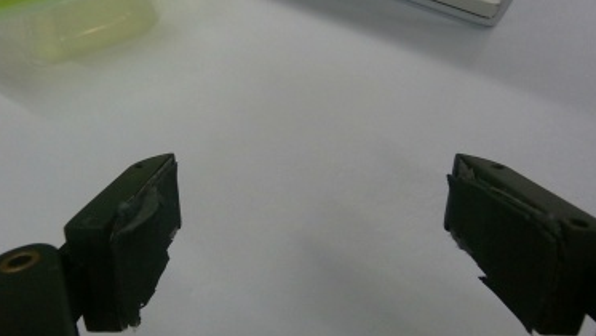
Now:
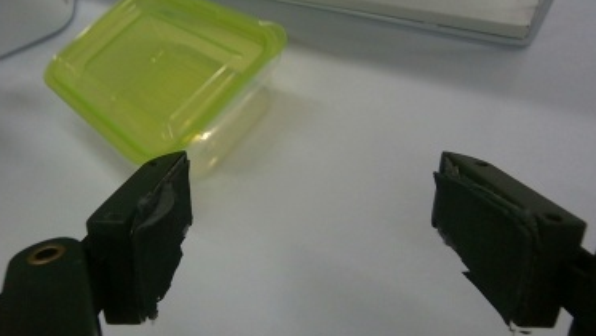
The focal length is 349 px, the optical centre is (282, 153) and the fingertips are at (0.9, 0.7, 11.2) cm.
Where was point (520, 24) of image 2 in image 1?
[489, 2]
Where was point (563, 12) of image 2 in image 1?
[526, 2]
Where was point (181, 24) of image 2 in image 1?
out of view
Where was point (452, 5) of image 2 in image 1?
out of view
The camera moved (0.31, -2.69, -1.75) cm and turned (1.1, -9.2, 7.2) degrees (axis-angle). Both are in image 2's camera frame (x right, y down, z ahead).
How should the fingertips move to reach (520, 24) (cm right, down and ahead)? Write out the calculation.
In image 1: (489, 2)
Lens distortion: small
Corrected for the turn = (489, 2) rotated by (-1.1, 9.2, -7.2) degrees = (547, -38)
Parallax in y = -38 - 24 = -62 px
Pixels from centre = -38 - 153 = -191 px
Depth = (focal length * move down - pixels from centre * move ahead) / parallax = (349 * (-2.69) - (-191) * (-1.75)) / (-62) = (-938.81 - 334.25) / (-62) = -1273.06 / (-62) = 20.5 cm
Right of the camera ≈ 14.2 cm
Down from the camera ≈ -7.6 cm
Offset = (right, down, depth) - fingertips = (14.2, -7.6, 20.5) - (0.9, 0.7, 11.2) = (13.3, -8.3, 9.3) cm
Between the fingers? no
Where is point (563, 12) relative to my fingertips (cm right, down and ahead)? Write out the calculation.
In image 1: (526, 2)
Lens distortion: small
Corrected for the turn = (526, 2) rotated by (-1.1, 9.2, -7.2) degrees = (593, -47)
Parallax in y = -47 - 12 = -59 px
Pixels from centre = -47 - 153 = -200 px
Depth = (focal length * move down - pixels from centre * move ahead) / parallax = (349 * (-2.69) - (-200) * (-1.75)) / (-59) = (-938.81 - 350) / (-59) = -1288.81 / (-59) = 21.8 cm
Right of the camera ≈ 17.7 cm
Down from the camera ≈ -9.0 cm
Offset = (right, down, depth) - fingertips = (17.7, -9.0, 21.8) - (0.9, 0.7, 11.2) = (16.8, -9.7, 10.6) cm
Between the fingers? no
